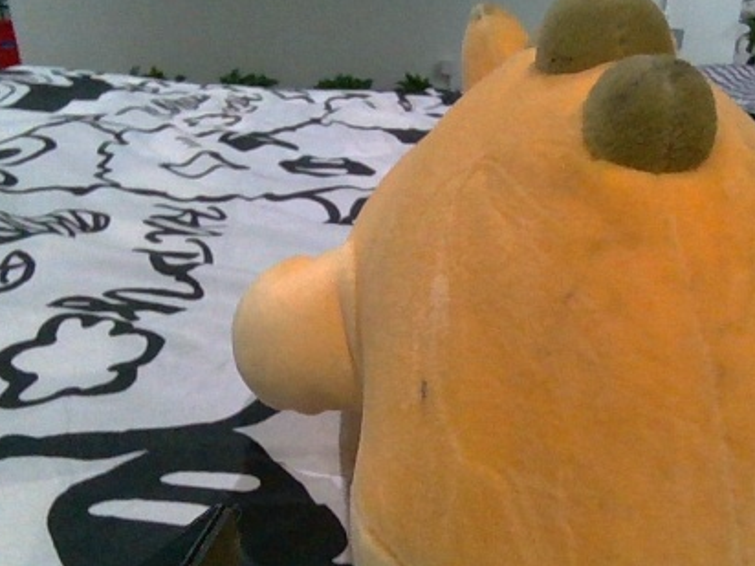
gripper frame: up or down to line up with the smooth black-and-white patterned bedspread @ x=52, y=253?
down
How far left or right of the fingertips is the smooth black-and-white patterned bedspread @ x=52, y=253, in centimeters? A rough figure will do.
left: 25 centimeters
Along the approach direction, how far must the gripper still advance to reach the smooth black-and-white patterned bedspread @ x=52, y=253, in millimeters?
309 millimeters
